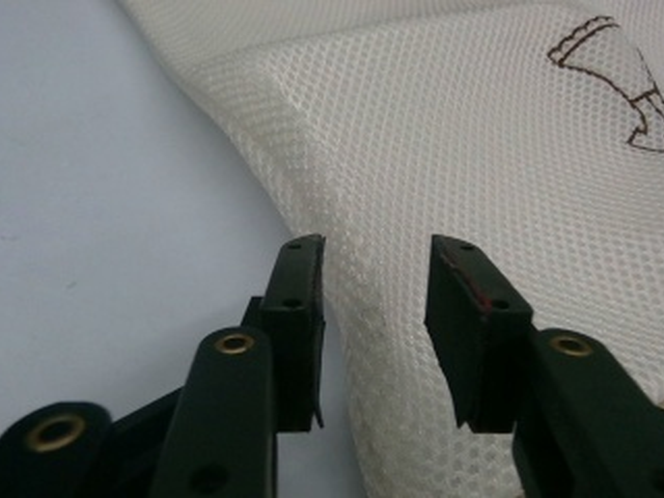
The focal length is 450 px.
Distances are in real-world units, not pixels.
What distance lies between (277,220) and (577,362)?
0.403 ft

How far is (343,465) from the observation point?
121mm

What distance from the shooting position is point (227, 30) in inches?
9.50

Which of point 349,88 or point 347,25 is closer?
point 349,88

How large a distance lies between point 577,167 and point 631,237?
0.131 feet

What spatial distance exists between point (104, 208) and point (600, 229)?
0.188 metres

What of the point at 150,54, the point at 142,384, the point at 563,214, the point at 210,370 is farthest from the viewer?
the point at 150,54

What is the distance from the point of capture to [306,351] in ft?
0.250

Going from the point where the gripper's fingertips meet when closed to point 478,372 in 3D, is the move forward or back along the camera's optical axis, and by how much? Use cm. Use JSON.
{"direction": "back", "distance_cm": 3.7}

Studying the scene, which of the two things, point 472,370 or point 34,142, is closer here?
point 472,370

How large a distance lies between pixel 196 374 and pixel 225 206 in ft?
0.388

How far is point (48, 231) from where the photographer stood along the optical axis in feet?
0.535

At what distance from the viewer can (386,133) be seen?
18.2 centimetres

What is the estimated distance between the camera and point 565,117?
207mm

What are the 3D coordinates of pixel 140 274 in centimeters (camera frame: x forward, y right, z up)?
(15.5, -6.6, -0.9)

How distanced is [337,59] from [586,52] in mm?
130

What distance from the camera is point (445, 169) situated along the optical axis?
0.588 ft

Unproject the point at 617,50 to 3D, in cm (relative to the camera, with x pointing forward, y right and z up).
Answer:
(22.5, 14.4, 10.0)

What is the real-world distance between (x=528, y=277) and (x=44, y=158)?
0.633 feet

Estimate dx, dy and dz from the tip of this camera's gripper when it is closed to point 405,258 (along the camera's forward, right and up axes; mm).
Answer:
(37, 15, 4)

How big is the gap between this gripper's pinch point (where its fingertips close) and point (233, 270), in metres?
0.063

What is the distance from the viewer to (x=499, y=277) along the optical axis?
0.085m

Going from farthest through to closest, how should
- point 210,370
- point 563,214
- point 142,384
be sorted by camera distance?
point 563,214 → point 142,384 → point 210,370

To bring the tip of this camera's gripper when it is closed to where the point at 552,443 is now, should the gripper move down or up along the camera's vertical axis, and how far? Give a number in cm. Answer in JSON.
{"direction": "down", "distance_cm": 2.0}

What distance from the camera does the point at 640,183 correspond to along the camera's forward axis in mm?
192

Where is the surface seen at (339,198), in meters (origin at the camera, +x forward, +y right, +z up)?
(0.155, 0.003, 0.018)

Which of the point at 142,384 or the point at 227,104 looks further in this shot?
the point at 227,104
